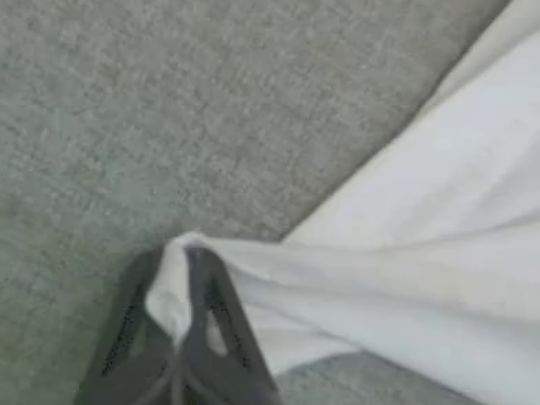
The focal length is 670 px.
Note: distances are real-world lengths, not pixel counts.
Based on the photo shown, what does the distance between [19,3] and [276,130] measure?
0.148 ft

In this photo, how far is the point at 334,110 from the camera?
11.7 cm

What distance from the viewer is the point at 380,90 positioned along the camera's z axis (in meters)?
0.12

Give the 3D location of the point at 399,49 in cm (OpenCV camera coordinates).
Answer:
(2.2, -2.6, 12.2)

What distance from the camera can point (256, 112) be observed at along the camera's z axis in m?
0.11

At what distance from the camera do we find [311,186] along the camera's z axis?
0.380 feet

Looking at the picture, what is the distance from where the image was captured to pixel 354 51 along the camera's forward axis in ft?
0.39

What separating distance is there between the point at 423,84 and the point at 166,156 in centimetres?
4.9

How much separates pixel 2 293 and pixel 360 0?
0.08 metres

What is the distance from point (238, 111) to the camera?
0.11m

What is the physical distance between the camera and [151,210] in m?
0.10

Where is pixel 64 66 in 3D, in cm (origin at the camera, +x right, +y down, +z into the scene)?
(-3.1, -2.1, 9.9)

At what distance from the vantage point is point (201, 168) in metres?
0.11

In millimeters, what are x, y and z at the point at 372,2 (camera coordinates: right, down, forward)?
(17, -34, 119)

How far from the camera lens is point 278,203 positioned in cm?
11.3

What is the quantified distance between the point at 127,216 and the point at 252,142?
0.94 inches
